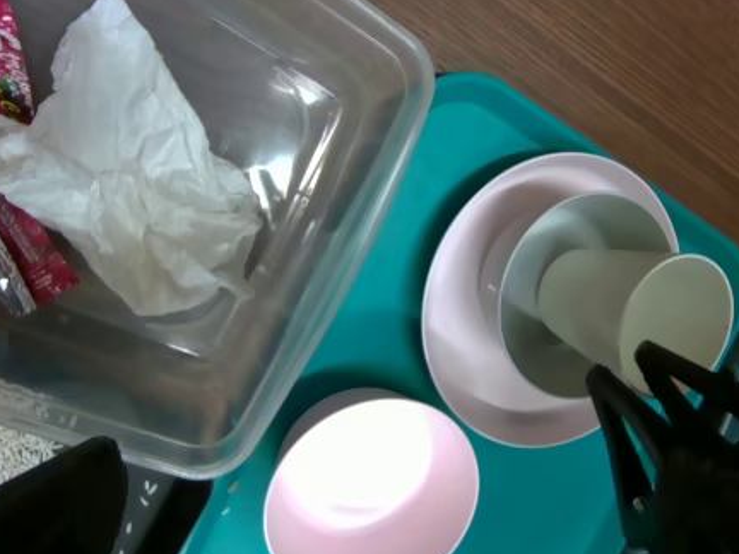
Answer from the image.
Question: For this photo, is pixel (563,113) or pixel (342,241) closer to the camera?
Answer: Pixel (342,241).

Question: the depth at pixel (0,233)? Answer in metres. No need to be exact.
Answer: 0.23 meters.

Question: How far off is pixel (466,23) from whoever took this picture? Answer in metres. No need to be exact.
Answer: 0.31 meters.

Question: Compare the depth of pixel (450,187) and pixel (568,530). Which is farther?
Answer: Pixel (568,530).

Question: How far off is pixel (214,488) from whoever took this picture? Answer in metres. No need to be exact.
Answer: 0.32 meters.

